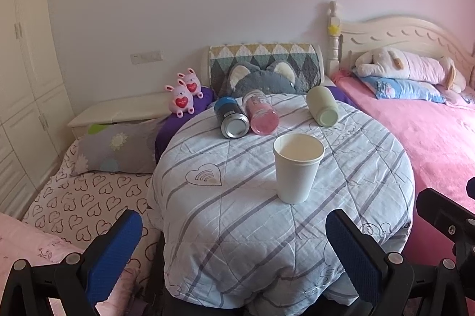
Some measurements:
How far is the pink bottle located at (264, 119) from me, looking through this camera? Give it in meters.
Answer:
It's about 0.495 m away.
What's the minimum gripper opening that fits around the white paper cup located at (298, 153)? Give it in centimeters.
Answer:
About 5.9 cm.
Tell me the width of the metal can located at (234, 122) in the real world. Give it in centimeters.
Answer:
5.9 cm wide.
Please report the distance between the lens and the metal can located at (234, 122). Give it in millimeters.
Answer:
It's roughly 485 mm from the lens.
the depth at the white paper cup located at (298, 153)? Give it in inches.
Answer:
Maybe 12.6 in.
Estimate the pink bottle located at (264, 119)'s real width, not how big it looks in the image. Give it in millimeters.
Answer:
Approximately 62 mm.
